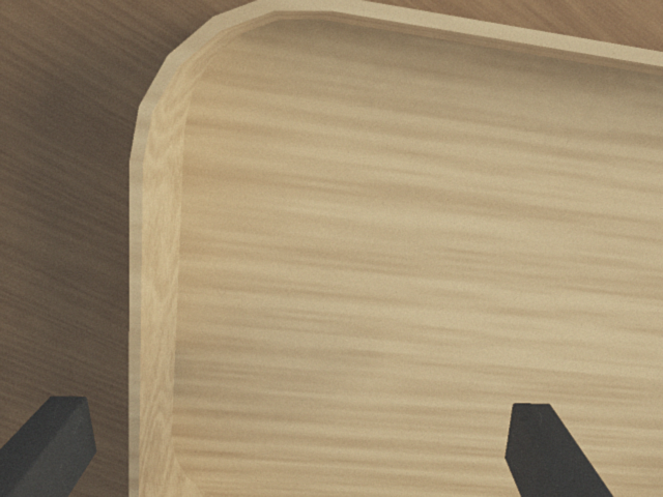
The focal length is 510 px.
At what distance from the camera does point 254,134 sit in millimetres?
142

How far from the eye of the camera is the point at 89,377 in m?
0.172

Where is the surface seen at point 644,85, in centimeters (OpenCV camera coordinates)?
(8.9, -4.6, 14.4)

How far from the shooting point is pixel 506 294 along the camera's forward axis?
167mm

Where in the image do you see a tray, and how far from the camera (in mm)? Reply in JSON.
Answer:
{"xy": [392, 255], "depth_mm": 159}

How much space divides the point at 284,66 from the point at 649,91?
0.103 m

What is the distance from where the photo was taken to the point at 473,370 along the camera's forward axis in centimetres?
17.7

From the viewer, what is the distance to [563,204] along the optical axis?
15.6 centimetres

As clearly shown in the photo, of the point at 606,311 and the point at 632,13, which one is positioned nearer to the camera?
the point at 632,13

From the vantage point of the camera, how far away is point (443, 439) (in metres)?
0.188

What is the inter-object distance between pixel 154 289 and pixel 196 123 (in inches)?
1.85

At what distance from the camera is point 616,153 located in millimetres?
151

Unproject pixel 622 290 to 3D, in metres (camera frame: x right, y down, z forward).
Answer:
(0.096, 0.014, 0.169)

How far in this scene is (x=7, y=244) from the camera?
0.500 ft

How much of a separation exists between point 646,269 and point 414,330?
7.8 cm

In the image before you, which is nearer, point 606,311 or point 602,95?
point 602,95

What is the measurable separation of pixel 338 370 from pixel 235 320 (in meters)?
0.039

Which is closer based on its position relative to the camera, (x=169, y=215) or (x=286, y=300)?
(x=169, y=215)
